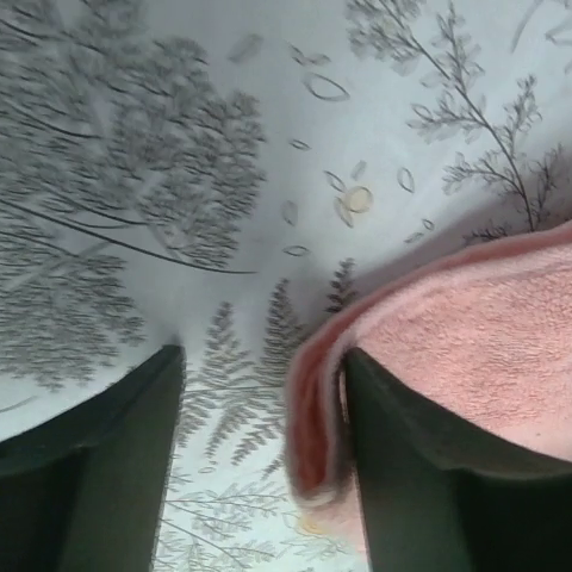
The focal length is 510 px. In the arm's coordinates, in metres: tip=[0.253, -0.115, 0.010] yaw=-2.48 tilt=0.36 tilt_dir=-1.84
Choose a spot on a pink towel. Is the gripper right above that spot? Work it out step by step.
Pink towel: pixel (548, 330)
Going straight down, the gripper lands at: (254, 337)
Offset right in the image: about 0.088 m
Offset up in the image: about 0.000 m
Image right, in the arm's axes = (cos(yaw), sin(yaw)) = (cos(-2.48), sin(-2.48)) = (-0.789, -0.614)
Image up, in the arm's axes = (-sin(yaw), cos(yaw)) = (0.614, -0.789)
Move = offset right * image right + offset up * image up = 0.088 * (-0.789, -0.614) + 0.000 * (0.614, -0.789) = (-0.069, -0.054) m
Goal = tip + move = (0.253, -0.115) + (-0.069, -0.054) = (0.184, -0.169) m
Distance to move = sqrt((-0.069)^2 + (-0.054)^2) = 0.088 m
Lined up (within 0.02 m)? 0.088 >= 0.02, so no
